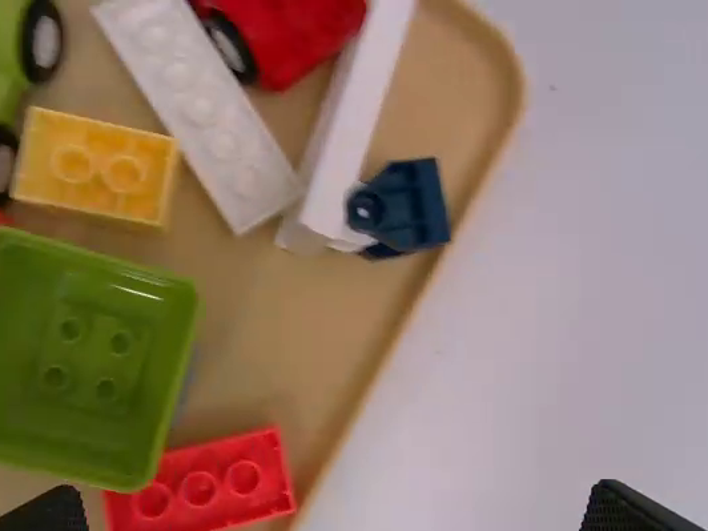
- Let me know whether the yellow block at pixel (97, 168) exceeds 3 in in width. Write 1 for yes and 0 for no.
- 0
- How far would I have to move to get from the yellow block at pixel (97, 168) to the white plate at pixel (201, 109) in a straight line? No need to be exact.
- About 2 in, straight-line.
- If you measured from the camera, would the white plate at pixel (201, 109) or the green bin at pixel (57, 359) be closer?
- The green bin.
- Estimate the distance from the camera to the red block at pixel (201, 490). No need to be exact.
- The red block at pixel (201, 490) sits about 7 in away.
